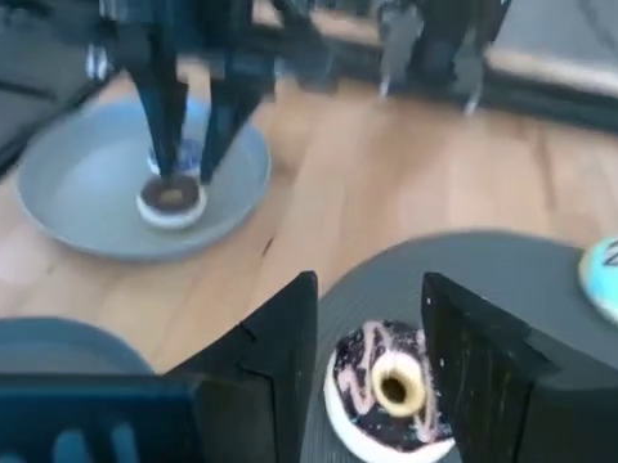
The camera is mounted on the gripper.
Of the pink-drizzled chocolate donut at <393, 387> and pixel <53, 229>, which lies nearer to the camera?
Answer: The pink-drizzled chocolate donut at <393, 387>.
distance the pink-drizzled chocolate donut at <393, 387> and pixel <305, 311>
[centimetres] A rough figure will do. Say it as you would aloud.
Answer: Sixteen centimetres.
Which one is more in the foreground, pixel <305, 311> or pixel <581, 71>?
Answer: Pixel <305, 311>.
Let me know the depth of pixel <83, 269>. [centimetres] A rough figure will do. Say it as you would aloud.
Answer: Thirty centimetres.
